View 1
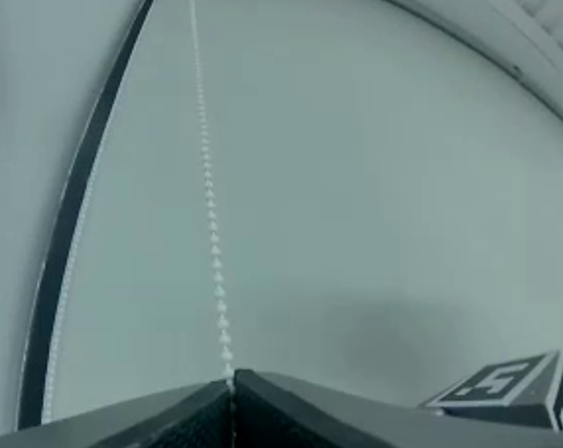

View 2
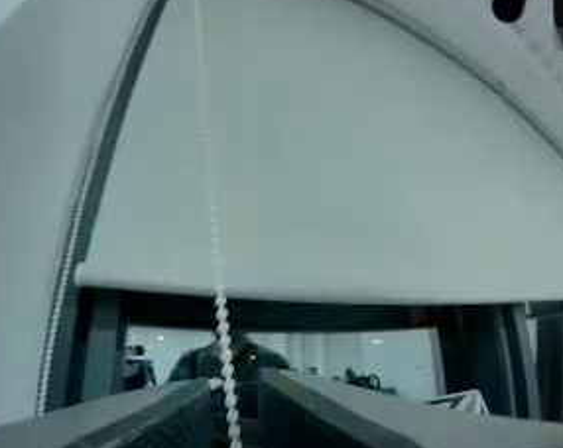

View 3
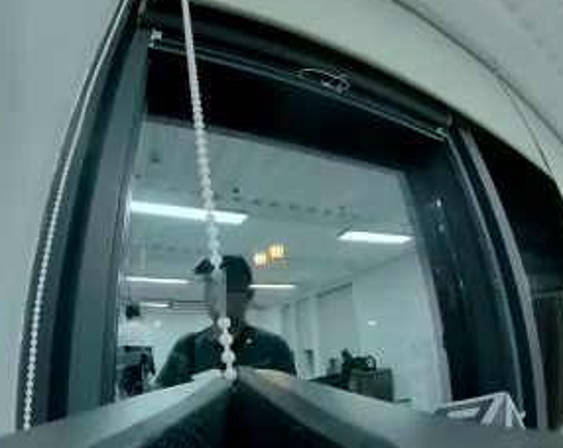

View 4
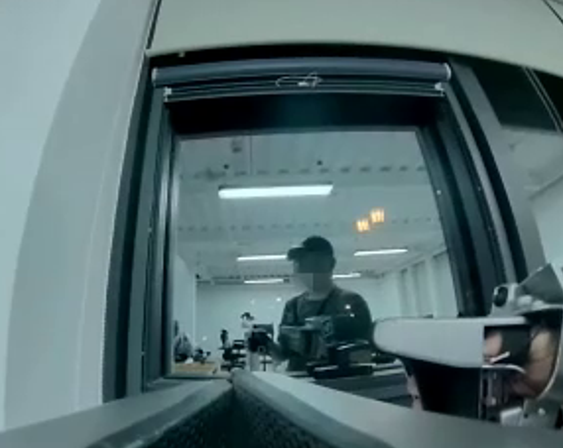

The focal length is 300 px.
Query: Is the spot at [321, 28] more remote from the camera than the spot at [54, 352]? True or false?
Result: true
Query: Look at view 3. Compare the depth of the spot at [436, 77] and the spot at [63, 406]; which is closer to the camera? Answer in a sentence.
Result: The spot at [63, 406] is in front.
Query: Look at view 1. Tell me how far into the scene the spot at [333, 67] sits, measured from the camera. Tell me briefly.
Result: Looks like 53.7 cm.
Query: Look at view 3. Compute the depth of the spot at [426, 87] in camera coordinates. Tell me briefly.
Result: Approximately 71.7 cm.
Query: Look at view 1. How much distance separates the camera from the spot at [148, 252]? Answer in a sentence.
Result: It's 25.1 cm away.
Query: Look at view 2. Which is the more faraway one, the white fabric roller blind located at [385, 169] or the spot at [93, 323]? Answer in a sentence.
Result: The white fabric roller blind located at [385, 169] is the farther one.
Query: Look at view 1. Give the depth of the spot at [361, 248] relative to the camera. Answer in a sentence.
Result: It's roughly 35.3 cm from the lens.
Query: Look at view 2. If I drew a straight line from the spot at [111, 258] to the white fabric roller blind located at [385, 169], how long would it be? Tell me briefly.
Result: Just about 45.7 cm.
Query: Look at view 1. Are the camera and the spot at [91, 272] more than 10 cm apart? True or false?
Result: true
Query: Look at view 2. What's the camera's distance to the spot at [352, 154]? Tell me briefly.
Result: 49.7 cm.
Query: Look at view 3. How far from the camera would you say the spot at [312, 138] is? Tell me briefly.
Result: Around 69.1 cm.
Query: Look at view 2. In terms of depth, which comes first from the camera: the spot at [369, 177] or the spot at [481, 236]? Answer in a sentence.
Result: That would be the spot at [369, 177].
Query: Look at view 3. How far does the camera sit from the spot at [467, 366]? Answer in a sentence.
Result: It's 63.8 cm away.
